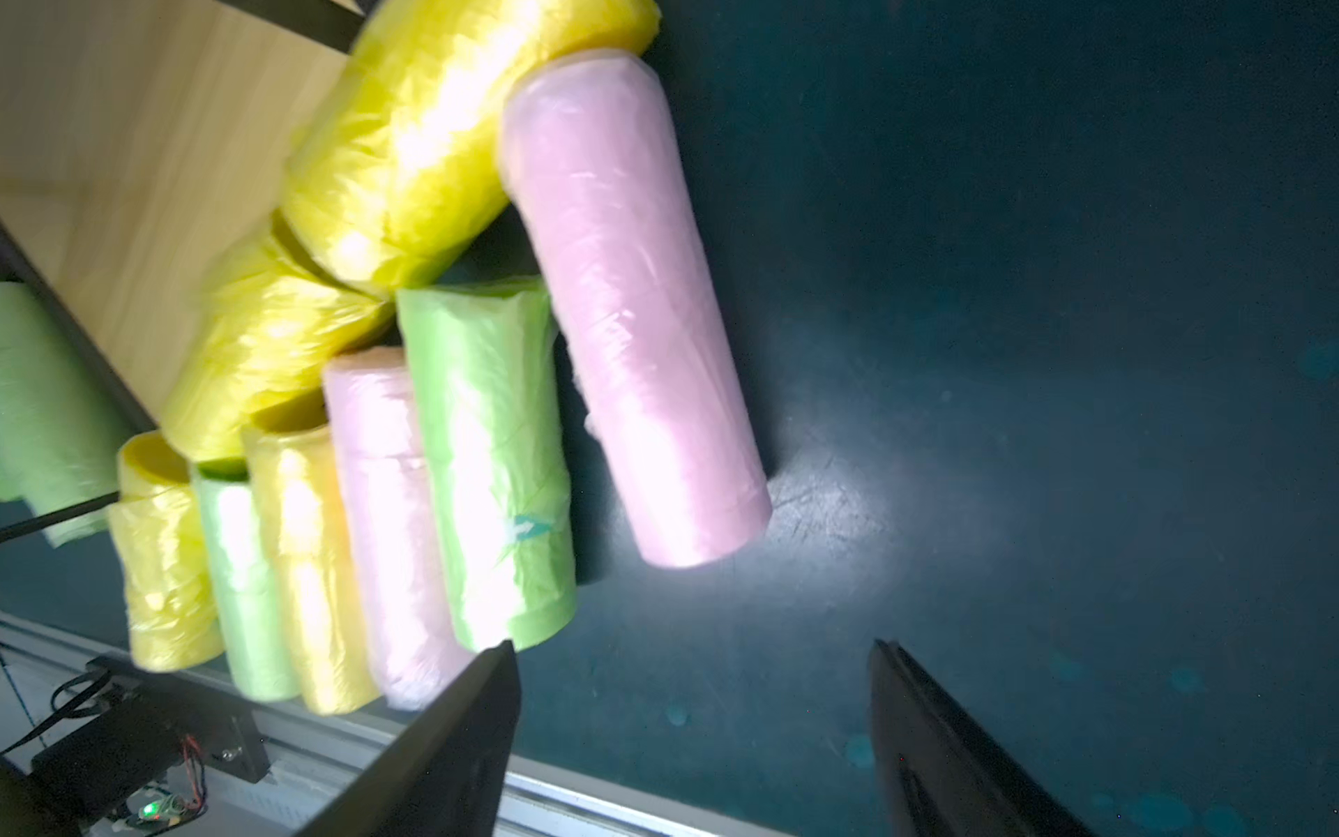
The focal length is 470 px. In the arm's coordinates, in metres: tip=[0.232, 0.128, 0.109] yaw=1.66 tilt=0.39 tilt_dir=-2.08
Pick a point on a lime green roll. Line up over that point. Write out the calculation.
Lime green roll: at (476, 333)
Spot straight below the gripper: (743, 532)
Offset right in the picture ≈ -0.095 m
Offset up in the picture ≈ 0.057 m
Picture right, in the arm's axes = (cos(yaw), sin(yaw)) = (cos(1.66), sin(1.66)) = (-0.089, 0.996)
Picture up, in the arm's axes = (-sin(yaw), cos(yaw)) = (-0.996, -0.089)
Move = offset right · picture right + offset up · picture up = -0.095 · (-0.089, 0.996) + 0.057 · (-0.996, -0.089) = (-0.048, -0.100) m
Target = tip + move = (0.232, 0.128) + (-0.048, -0.100) = (0.184, 0.028) m
Distance to move = √((-0.048)² + (-0.100)²) = 0.111 m
Already lined up (within 0.02 m)? 0.111 ≥ 0.02, so no
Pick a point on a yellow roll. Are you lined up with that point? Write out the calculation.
Yellow roll: at (286, 318)
Spot straight below the gripper: (743, 532)
Offset right in the picture ≈ -0.174 m
Offset up in the picture ≈ 0.060 m
Picture right, in the arm's axes = (cos(yaw), sin(yaw)) = (cos(1.66), sin(1.66)) = (-0.089, 0.996)
Picture up, in the arm's axes = (-sin(yaw), cos(yaw)) = (-0.996, -0.089)
Move = offset right · picture right + offset up · picture up = -0.174 · (-0.089, 0.996) + 0.060 · (-0.996, -0.089) = (-0.044, -0.179) m
Target = tip + move = (0.232, 0.128) + (-0.044, -0.179) = (0.188, -0.051) m
Distance to move = √((-0.044)² + (-0.179)²) = 0.184 m
Lined up (within 0.02 m)? 0.184 ≥ 0.02, so no
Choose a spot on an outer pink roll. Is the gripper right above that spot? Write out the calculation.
Outer pink roll: at (593, 169)
Spot straight below the gripper: (743, 532)
Offset right in the picture ≈ -0.045 m
Offset up in the picture ≈ 0.101 m
Picture right, in the arm's axes = (cos(yaw), sin(yaw)) = (cos(1.66), sin(1.66)) = (-0.089, 0.996)
Picture up, in the arm's axes = (-sin(yaw), cos(yaw)) = (-0.996, -0.089)
Move = offset right · picture right + offset up · picture up = -0.045 · (-0.089, 0.996) + 0.101 · (-0.996, -0.089) = (-0.097, -0.054) m
Target = tip + move = (0.232, 0.128) + (-0.097, -0.054) = (0.135, 0.074) m
Distance to move = √((-0.097)² + (-0.054)²) = 0.111 m
Lined up (within 0.02 m)? 0.111 ≥ 0.02, so no
